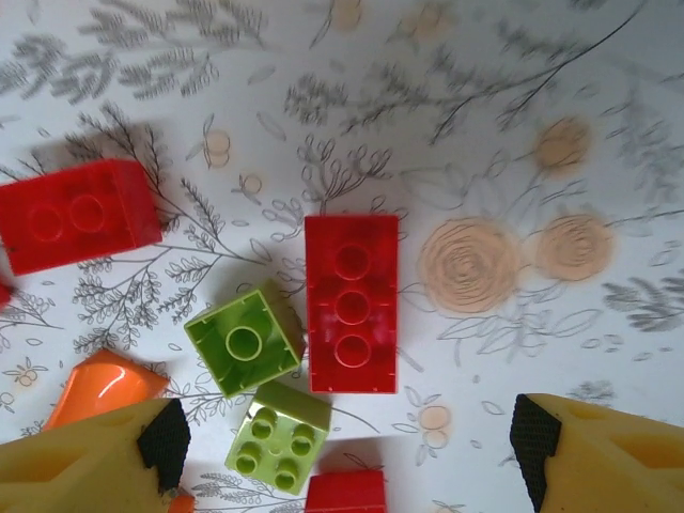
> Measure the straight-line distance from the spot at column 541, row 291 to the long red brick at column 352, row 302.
Approx. 7.6 centimeters.
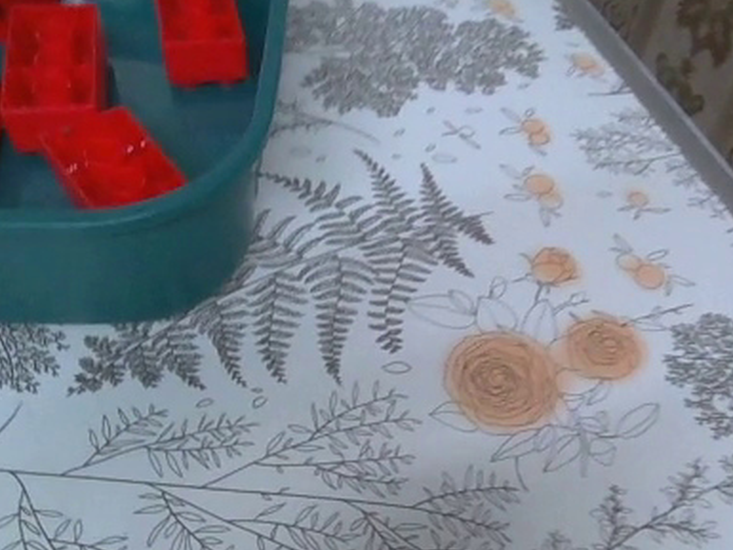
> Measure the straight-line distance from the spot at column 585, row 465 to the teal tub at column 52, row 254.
Approx. 16.9 centimeters.
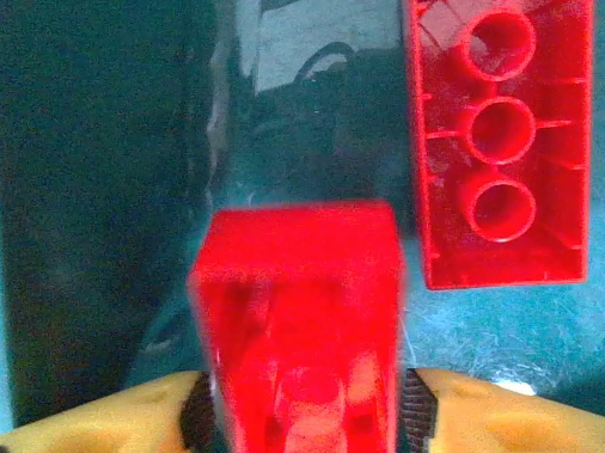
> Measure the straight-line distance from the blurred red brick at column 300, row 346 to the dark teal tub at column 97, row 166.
Approx. 4.5 centimeters.
